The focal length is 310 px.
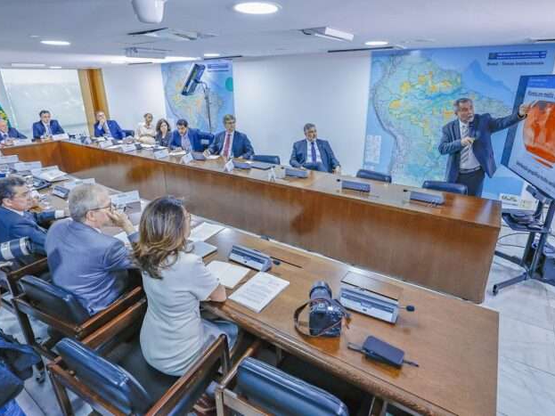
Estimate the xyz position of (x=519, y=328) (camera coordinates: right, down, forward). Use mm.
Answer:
(1849, 920, 2465)

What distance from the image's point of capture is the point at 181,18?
2091mm

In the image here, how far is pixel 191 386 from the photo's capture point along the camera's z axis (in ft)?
4.26

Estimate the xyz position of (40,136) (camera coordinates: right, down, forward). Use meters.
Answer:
(-4.76, -1.43, 6.10)

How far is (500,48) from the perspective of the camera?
12.7ft

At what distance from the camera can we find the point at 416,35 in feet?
9.91

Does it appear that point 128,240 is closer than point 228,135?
Yes

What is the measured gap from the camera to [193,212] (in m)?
4.38

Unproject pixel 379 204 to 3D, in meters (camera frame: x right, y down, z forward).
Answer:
(0.90, -0.03, 2.80)

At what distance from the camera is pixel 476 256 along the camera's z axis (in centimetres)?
251

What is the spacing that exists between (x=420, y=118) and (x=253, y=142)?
127 inches

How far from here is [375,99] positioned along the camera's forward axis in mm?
4915

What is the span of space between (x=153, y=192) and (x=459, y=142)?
4119 mm

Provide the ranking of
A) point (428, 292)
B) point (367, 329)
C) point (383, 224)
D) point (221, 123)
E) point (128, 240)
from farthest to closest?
1. point (221, 123)
2. point (383, 224)
3. point (128, 240)
4. point (428, 292)
5. point (367, 329)

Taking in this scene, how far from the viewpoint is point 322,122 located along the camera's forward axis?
5.57m

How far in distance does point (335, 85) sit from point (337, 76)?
0.14 meters

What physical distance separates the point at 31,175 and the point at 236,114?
388 cm

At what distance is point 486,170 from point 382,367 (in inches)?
122

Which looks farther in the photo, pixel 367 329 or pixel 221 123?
pixel 221 123

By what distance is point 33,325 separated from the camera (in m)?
2.39

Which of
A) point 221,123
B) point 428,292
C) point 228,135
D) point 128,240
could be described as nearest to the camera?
point 428,292

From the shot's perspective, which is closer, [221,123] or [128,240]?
[128,240]

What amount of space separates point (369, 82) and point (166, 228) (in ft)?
14.9
